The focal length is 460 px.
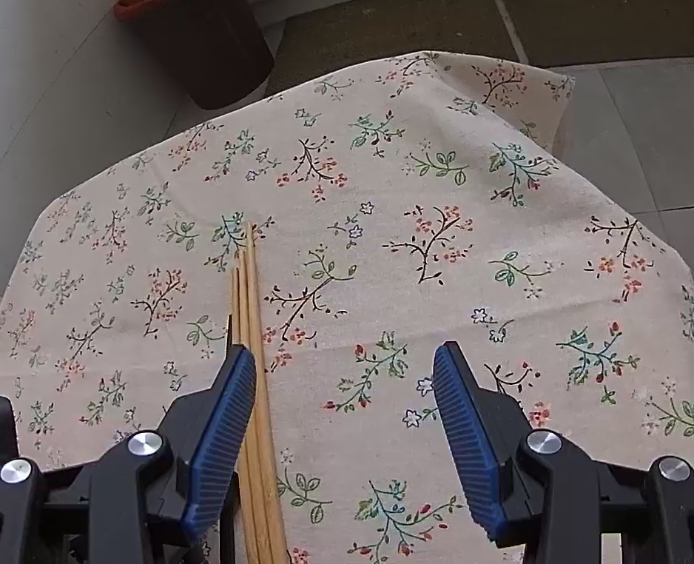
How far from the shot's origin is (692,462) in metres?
0.160

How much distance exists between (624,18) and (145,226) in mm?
886

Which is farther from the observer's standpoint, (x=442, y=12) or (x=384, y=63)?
(x=442, y=12)

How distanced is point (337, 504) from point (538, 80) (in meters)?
0.377

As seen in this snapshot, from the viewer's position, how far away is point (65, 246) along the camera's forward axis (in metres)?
0.409

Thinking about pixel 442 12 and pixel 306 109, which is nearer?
pixel 306 109

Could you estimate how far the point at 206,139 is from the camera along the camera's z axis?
379 mm

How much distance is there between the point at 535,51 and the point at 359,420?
2.389 ft

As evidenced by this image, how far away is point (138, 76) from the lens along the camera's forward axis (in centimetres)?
84.2

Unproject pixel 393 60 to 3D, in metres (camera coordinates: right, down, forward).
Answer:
(0.039, -0.181, 0.343)

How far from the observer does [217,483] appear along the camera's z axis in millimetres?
83

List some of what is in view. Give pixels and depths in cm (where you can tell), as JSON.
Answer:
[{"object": "brown bin", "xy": [205, 29], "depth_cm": 73.5}, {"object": "black chopstick", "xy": [228, 554], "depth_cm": 21.7}, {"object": "wooden chopsticks", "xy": [254, 391]}]

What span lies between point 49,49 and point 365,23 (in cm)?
65.3

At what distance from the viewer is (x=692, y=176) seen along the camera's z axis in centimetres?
48.2

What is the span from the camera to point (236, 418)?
101 mm

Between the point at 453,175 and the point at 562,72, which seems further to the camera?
the point at 562,72

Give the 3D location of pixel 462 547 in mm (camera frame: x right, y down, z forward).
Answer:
(54, 126, 185)

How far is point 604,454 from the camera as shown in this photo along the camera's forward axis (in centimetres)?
18.1
